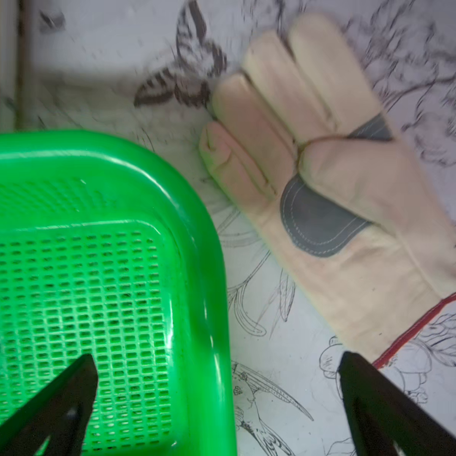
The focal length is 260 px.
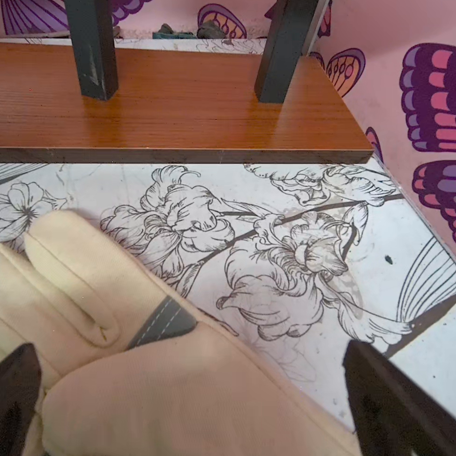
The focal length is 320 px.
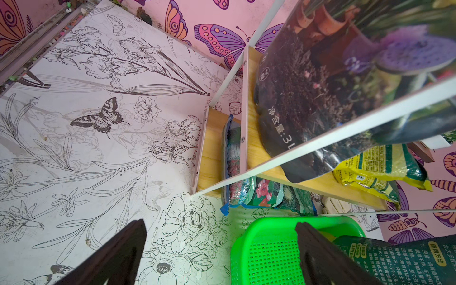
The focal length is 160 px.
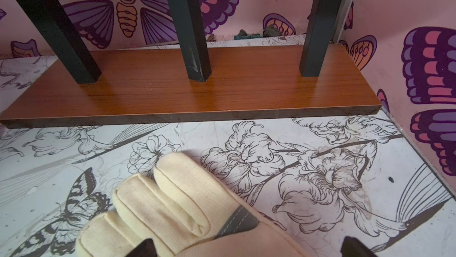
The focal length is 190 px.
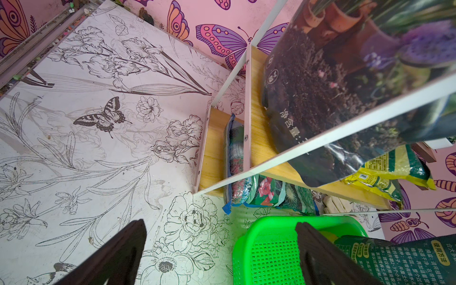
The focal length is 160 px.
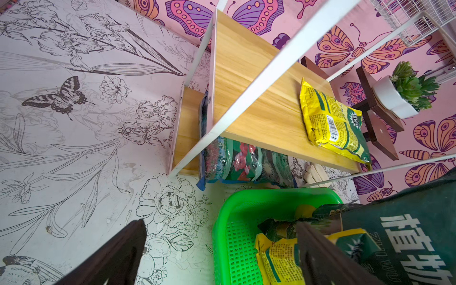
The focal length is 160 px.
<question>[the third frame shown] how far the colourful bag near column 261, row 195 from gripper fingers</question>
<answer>221 mm.</answer>
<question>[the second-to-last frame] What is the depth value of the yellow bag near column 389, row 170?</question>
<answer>Close to 202 mm.</answer>
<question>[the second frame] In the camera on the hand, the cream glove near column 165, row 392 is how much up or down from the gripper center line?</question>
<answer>Jog 52 mm down.</answer>
